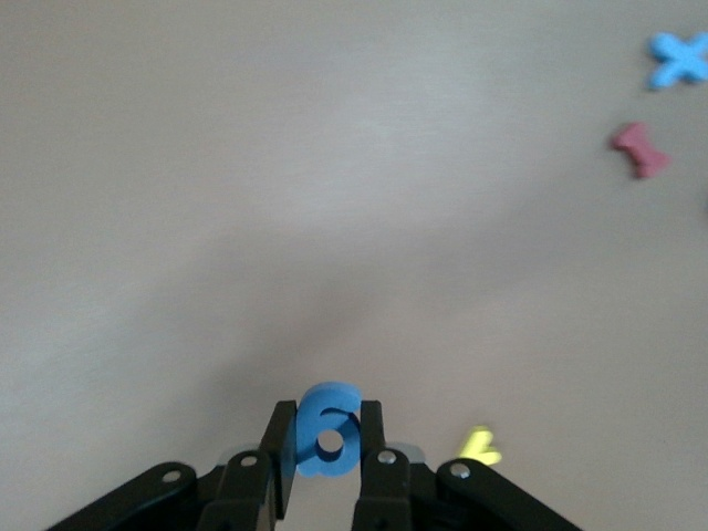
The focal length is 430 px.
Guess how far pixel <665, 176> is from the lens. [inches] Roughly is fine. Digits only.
10
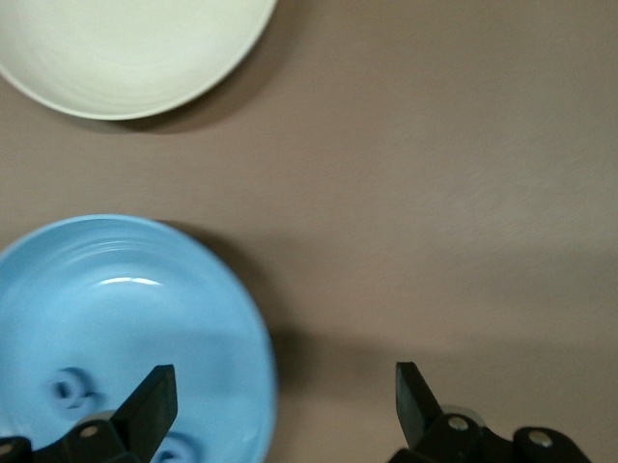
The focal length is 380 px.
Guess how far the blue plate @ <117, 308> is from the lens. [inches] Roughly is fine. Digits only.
9
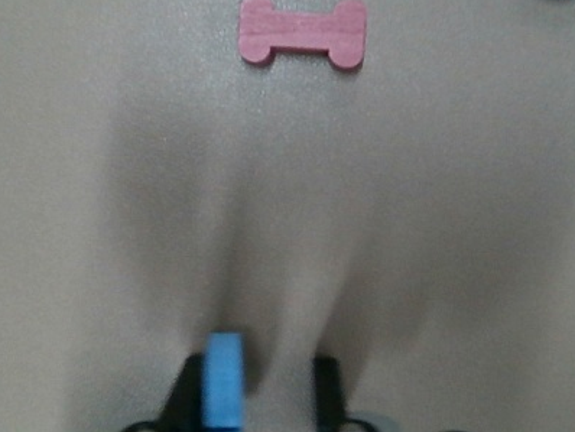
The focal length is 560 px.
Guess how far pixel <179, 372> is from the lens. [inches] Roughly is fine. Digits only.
6
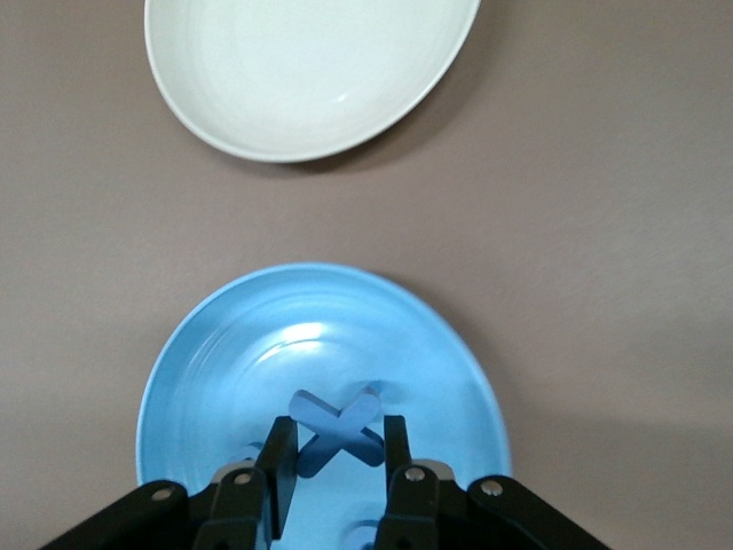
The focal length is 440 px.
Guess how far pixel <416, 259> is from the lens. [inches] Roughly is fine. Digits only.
10
